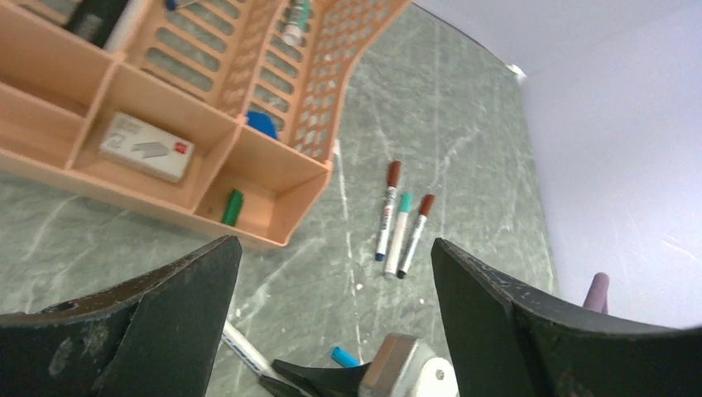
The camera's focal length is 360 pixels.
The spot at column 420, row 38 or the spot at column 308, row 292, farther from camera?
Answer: The spot at column 420, row 38.
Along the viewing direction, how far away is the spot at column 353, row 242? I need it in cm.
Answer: 41.7 cm.
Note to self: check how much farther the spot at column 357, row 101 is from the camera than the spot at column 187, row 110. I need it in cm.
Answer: 22.8 cm.
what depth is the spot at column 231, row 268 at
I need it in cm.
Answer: 13.9 cm.
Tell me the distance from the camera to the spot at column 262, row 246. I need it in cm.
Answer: 31.8 cm.
